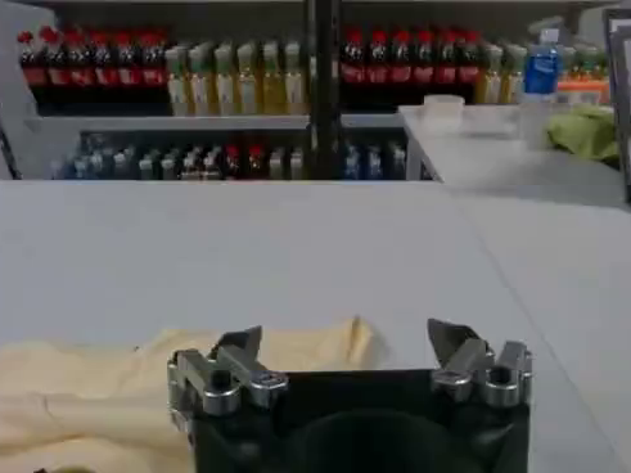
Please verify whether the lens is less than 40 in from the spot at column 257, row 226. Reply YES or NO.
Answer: YES.
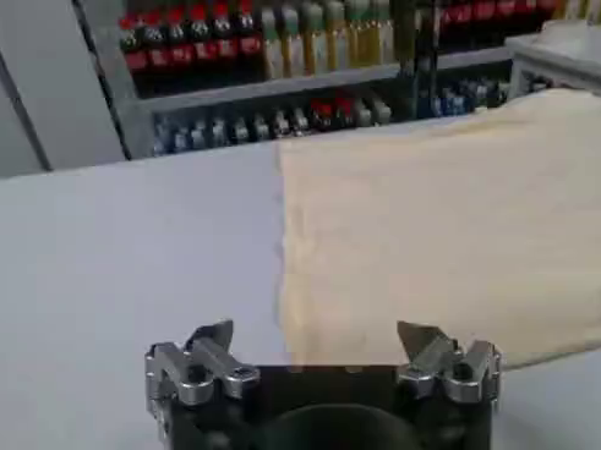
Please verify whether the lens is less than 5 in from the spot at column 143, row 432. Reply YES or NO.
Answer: NO.
